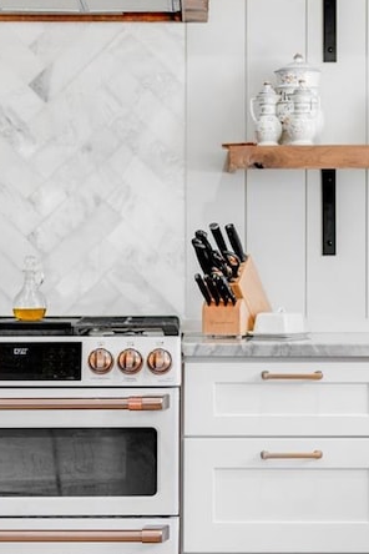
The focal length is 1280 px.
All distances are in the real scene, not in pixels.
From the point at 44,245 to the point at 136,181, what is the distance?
0.33 m

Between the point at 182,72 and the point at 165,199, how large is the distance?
1.25ft

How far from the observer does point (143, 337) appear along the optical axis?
3.21 metres

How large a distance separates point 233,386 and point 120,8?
44.6 inches

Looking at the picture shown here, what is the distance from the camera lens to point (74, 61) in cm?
383

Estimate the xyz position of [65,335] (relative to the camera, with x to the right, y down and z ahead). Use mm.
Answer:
(-302, 147, 3259)

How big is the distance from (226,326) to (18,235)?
744 mm

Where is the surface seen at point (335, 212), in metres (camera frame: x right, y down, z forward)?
(0.45, -0.19, 3.82)

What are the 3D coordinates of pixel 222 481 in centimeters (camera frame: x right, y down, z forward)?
(10, 52, 327)

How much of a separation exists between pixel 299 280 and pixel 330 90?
578mm

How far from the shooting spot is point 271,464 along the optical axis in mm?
3265

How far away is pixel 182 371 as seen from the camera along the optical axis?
3.26 meters

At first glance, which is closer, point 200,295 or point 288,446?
point 288,446

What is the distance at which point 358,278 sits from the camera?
3833 mm

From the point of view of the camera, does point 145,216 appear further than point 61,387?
Yes

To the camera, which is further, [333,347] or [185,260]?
[185,260]

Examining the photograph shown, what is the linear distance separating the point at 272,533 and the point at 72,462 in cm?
54

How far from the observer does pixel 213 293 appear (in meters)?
3.50

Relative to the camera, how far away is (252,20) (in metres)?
3.83

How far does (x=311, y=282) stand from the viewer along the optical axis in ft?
12.6

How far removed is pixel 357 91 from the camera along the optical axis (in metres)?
3.84
